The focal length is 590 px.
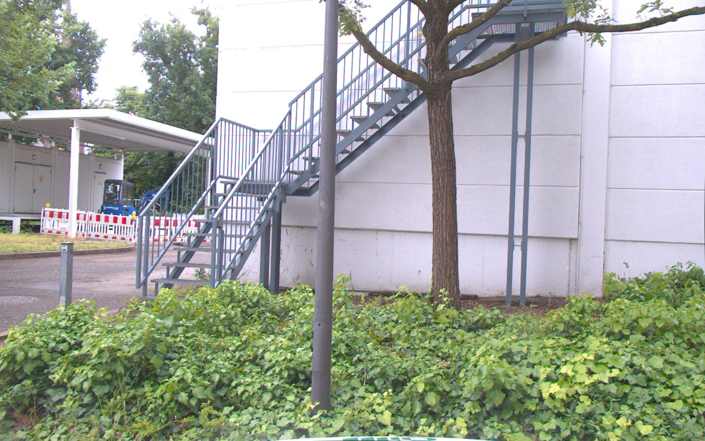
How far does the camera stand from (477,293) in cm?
953

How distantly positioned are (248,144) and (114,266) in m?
6.62

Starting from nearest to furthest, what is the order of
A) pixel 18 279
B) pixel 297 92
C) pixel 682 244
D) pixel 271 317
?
1. pixel 271 317
2. pixel 682 244
3. pixel 297 92
4. pixel 18 279

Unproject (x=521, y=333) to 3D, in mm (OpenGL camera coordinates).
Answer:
(1270, -862, -4606)

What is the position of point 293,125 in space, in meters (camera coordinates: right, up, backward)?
(-1.13, 1.52, -10.30)

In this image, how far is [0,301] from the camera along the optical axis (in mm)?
8820

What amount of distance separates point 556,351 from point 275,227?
7629mm

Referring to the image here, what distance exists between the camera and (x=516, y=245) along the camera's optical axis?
8624 millimetres

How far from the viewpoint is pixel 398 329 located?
5.30 metres

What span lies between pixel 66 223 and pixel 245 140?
58.6 ft

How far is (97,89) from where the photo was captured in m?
50.2

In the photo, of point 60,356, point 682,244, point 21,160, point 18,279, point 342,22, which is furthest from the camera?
point 21,160

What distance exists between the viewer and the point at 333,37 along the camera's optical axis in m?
3.34

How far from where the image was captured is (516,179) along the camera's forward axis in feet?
30.0

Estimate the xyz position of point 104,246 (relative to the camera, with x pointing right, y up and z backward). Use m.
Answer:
(-8.55, -0.96, -19.98)

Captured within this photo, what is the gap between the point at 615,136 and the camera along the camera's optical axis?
9166mm

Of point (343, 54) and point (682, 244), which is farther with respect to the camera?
point (682, 244)

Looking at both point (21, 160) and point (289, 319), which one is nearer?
point (289, 319)

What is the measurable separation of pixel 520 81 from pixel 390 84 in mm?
2253

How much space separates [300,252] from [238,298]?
4.29 m

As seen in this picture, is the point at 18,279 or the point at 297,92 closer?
the point at 297,92

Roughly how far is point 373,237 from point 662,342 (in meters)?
6.61

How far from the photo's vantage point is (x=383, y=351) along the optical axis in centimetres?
449
